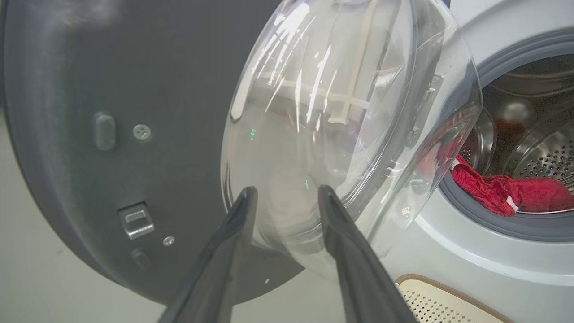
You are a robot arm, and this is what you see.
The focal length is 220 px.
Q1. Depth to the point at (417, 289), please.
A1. 47.7 centimetres

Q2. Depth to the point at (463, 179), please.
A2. 44.3 centimetres

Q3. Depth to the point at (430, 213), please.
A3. 44.1 centimetres

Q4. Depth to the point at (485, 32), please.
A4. 30.3 centimetres

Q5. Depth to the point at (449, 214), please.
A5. 42.1 centimetres

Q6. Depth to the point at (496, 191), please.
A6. 41.2 centimetres

